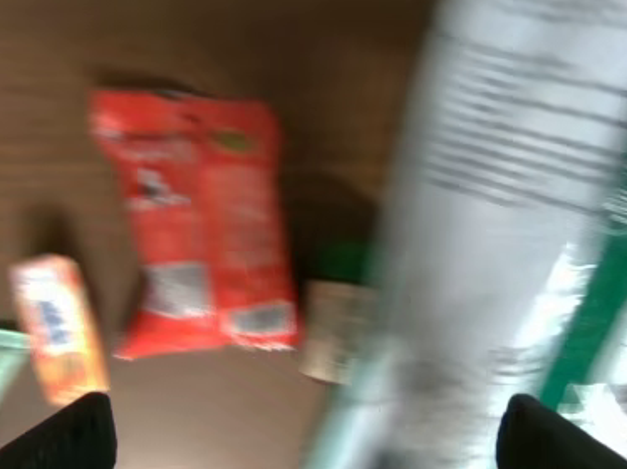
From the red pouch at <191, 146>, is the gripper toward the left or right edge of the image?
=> Right.
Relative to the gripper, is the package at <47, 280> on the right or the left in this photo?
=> Left.
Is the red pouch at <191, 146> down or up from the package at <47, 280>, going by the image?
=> Up.
